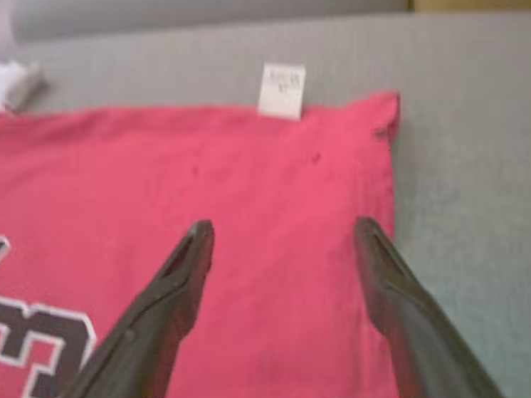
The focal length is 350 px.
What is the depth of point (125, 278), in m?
0.177
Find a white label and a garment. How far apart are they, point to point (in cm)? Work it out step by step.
White label: at (282, 76), depth ≈ 21.3 cm
Garment: at (4, 229), depth ≈ 20.8 cm
Difference across the image ≈ 19.2 cm
Depth difference = 21.3 − 20.8 = 0.5 cm
Distance = √(difference across the image² + depth difference²) = √(19.2² + 0.5²) = 19.2 cm
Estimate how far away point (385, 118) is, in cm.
18.1
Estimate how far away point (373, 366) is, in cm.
14.3
